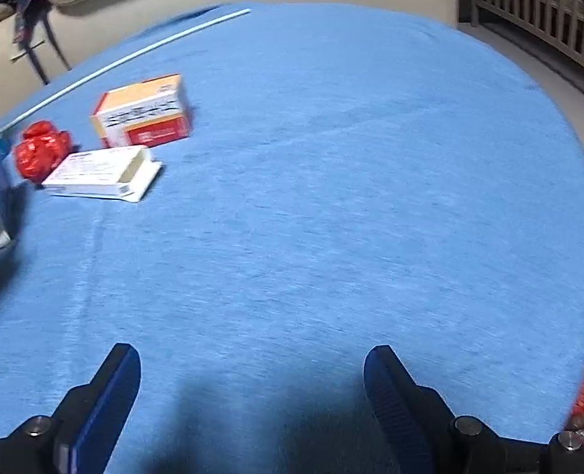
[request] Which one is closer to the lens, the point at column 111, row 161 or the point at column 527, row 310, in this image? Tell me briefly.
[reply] Should be the point at column 527, row 310.
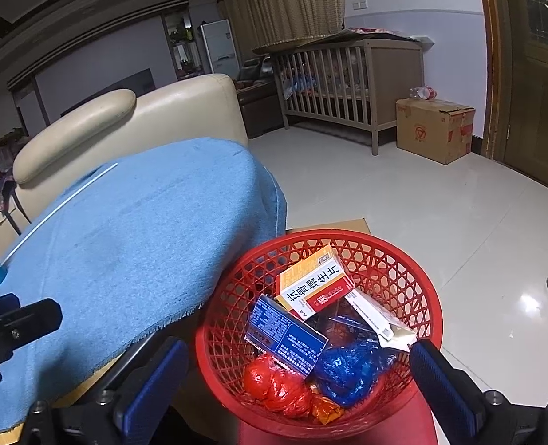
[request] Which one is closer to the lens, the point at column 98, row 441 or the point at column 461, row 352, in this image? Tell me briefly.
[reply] Should be the point at column 98, row 441.
